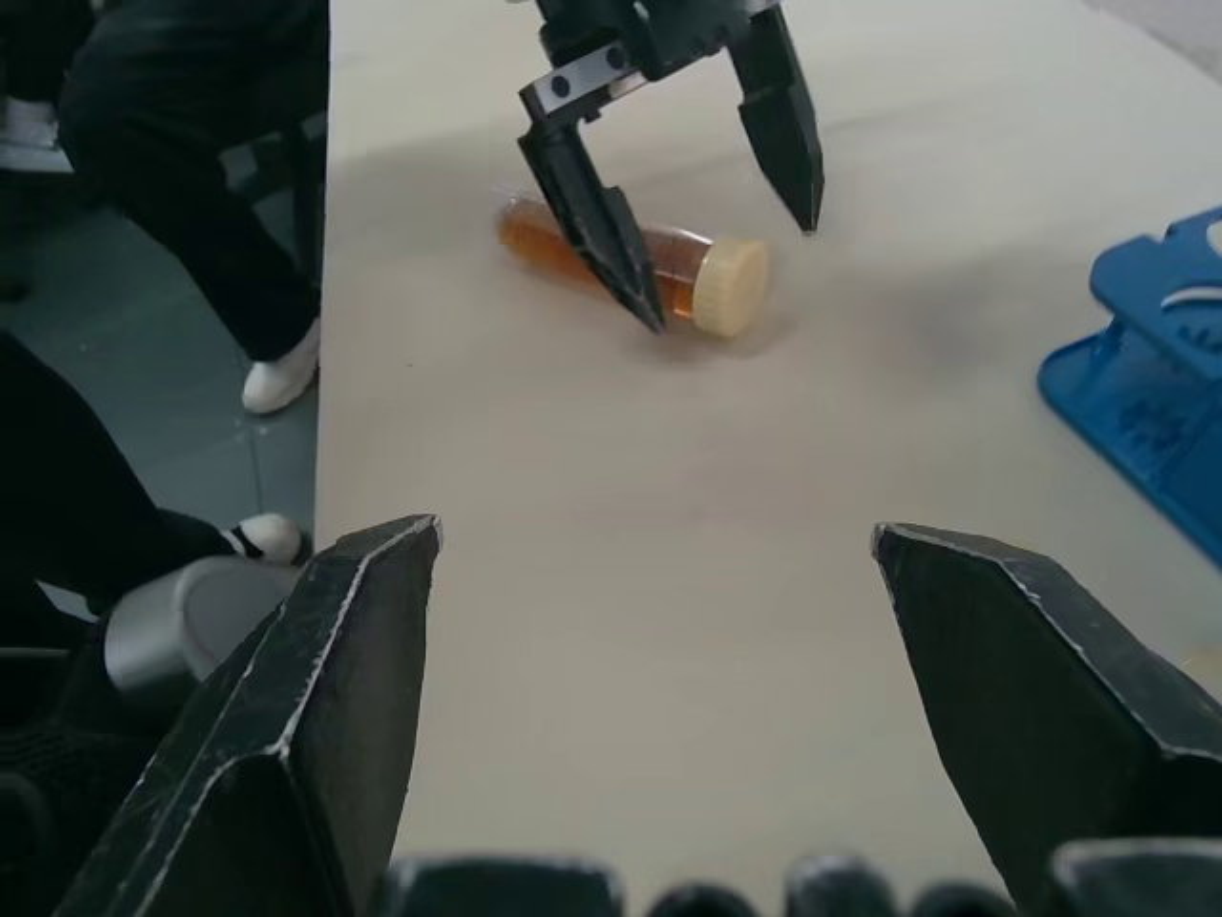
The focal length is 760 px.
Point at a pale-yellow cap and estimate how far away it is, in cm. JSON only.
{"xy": [732, 281], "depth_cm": 23.9}
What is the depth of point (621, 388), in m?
0.26
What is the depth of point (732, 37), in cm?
21.9
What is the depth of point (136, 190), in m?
0.95
